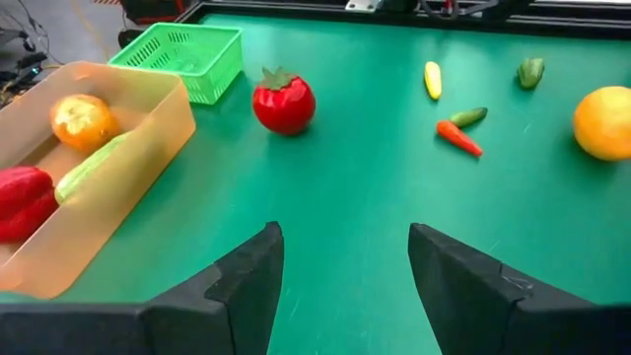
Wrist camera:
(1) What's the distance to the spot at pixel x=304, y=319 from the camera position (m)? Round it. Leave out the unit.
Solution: 0.25
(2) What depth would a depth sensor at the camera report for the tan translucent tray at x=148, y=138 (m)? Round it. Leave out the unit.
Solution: 0.32
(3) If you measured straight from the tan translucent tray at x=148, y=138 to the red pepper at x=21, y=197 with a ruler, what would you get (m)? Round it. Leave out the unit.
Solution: 0.13
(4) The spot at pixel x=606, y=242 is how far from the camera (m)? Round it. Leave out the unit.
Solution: 0.26
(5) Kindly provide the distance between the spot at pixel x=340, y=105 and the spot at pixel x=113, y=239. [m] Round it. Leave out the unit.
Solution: 0.29
